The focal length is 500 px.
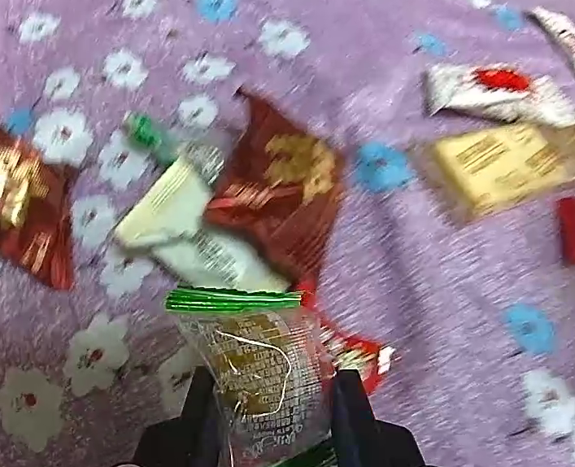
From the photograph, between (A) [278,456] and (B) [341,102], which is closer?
(A) [278,456]

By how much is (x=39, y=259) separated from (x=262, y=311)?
0.08 metres

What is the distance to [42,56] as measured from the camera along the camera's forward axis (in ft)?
0.67

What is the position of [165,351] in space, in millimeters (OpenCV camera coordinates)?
(-37, 36, 148)

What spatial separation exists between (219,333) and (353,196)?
3.72 inches

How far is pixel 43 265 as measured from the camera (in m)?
0.15

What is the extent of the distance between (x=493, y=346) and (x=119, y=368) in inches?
4.95

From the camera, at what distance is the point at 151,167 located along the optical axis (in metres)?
0.18

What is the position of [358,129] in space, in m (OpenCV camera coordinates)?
(0.030, -0.043, 0.205)

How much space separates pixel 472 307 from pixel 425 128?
0.09 m

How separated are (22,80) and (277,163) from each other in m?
0.13

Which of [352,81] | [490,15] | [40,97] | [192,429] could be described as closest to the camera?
[192,429]

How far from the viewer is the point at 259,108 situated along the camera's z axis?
0.17 metres

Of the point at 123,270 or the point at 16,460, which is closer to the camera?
the point at 16,460

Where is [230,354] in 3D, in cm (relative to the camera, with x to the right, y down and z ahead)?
(-1.3, 2.7, 10.9)

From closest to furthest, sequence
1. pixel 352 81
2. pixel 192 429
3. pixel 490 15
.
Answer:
pixel 192 429 < pixel 352 81 < pixel 490 15

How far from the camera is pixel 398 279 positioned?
0.17 metres

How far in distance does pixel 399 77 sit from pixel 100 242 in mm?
157

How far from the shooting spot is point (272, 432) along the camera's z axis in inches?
4.00

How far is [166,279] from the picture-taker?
16.1 centimetres

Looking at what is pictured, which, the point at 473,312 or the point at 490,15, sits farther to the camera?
the point at 490,15

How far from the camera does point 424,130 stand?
213 millimetres

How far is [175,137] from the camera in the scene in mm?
177
